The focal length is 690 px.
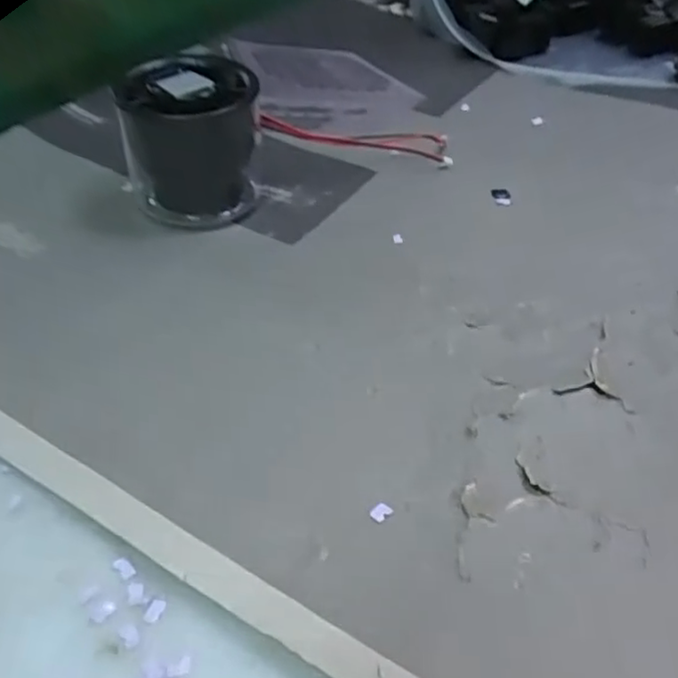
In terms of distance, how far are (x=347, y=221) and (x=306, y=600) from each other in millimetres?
168

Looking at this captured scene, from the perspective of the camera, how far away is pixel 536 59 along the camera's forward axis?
428mm

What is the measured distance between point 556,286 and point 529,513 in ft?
0.355

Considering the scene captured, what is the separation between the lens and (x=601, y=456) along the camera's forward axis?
20.5cm

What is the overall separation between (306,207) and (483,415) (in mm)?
143

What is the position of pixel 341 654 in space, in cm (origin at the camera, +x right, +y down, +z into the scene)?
(0.1, 7.3, 16.0)

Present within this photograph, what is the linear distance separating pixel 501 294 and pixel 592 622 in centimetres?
12.8

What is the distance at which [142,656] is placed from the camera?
16.4 cm

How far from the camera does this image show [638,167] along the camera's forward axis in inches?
13.17

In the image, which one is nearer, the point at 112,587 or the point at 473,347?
the point at 112,587

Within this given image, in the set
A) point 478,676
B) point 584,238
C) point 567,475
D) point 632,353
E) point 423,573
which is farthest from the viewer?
point 584,238

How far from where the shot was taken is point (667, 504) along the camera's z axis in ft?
0.643

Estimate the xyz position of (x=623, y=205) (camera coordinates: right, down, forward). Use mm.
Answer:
(129, -60, 312)

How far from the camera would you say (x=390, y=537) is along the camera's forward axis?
0.187m

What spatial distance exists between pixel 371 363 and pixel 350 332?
0.017 metres

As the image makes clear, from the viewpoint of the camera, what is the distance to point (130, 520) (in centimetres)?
18.6

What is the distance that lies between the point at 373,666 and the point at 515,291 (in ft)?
0.504

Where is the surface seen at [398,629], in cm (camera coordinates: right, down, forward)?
(1.4, 7.0, 16.6)

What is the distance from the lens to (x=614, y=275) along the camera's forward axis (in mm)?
275

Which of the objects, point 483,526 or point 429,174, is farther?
point 429,174

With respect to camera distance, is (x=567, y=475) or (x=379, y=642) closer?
(x=379, y=642)

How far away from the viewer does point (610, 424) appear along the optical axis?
21.3cm

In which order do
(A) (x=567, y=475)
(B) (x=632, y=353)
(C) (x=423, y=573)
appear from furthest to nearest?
(B) (x=632, y=353) → (A) (x=567, y=475) → (C) (x=423, y=573)
